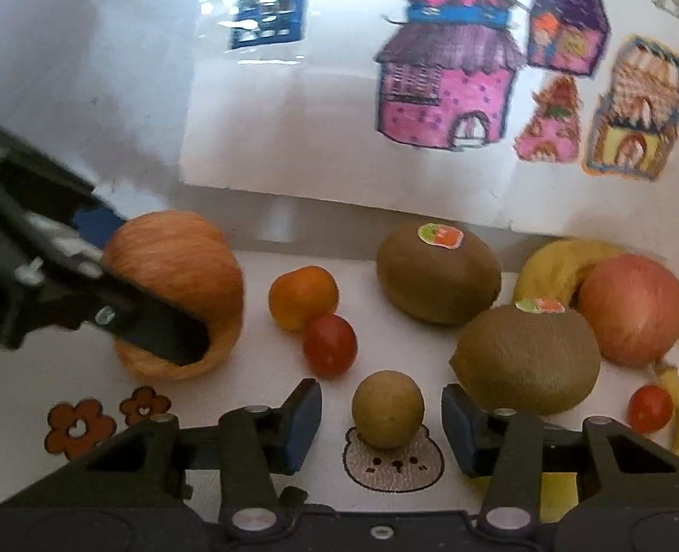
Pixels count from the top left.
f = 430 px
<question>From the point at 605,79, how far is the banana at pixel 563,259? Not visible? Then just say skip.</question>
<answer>~116 mm.</answer>
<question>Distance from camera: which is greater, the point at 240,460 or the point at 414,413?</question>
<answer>The point at 414,413.</answer>
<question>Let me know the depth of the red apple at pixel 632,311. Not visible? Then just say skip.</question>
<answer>~180 mm.</answer>
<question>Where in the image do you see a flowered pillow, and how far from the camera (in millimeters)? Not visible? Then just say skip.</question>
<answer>skip</answer>
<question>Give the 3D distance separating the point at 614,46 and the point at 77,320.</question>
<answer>~288 mm.</answer>
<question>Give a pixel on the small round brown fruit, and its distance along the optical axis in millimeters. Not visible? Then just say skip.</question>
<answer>387,408, 142 mm</answer>
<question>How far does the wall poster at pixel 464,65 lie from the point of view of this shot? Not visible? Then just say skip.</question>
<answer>~199 mm.</answer>
